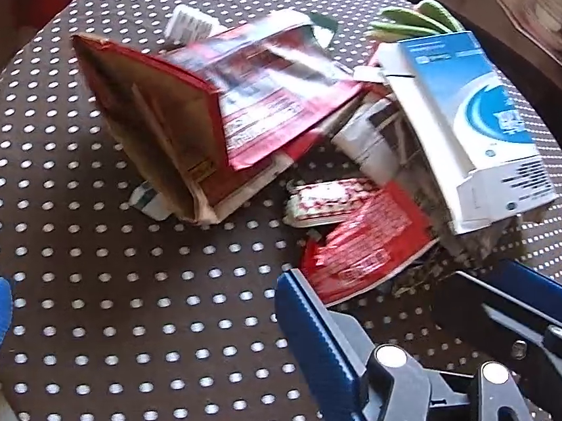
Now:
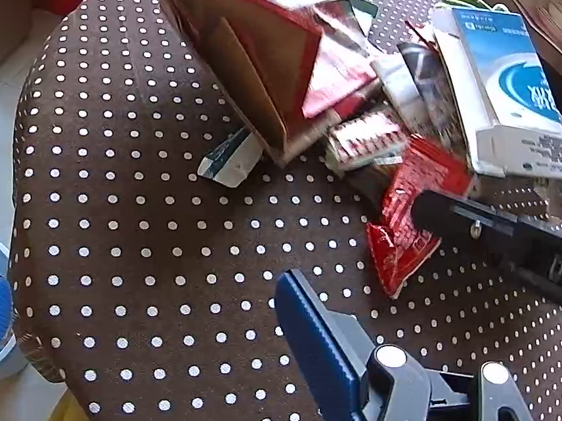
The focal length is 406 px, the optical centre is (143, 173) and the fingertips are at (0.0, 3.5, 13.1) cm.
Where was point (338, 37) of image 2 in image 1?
[295, 69]
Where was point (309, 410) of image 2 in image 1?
out of view
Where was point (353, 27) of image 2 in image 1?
[316, 54]
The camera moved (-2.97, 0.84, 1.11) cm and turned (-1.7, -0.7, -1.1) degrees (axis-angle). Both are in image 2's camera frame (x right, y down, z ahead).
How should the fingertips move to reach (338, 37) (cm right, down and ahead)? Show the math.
Same point in image 1: (295, 69)
Lens distortion: too large to triangulate
Depth ≈ 23.9 cm
Right of the camera ≈ 13.1 cm
Down from the camera ≈ -9.2 cm
From the fingertips = (right, down, depth) − fingertips = (13.1, -9.2, 23.9) − (0.0, 3.5, 13.1) = (13.1, -12.7, 10.8) cm
Would the fingertips close on that exact spot? no
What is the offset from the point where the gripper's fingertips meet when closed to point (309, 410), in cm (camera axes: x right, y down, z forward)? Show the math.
Same point in image 1: out of view, so can't triangulate
Depth ≈ 13.1 cm
Right of the camera ≈ 6.6 cm
Down from the camera ≈ 9.5 cm
From the fingertips = (right, down, depth) − fingertips = (6.6, 9.5, 13.1) − (0.0, 3.5, 13.1) = (6.6, 6.0, 0.0) cm
Would the fingertips close on that exact spot? no
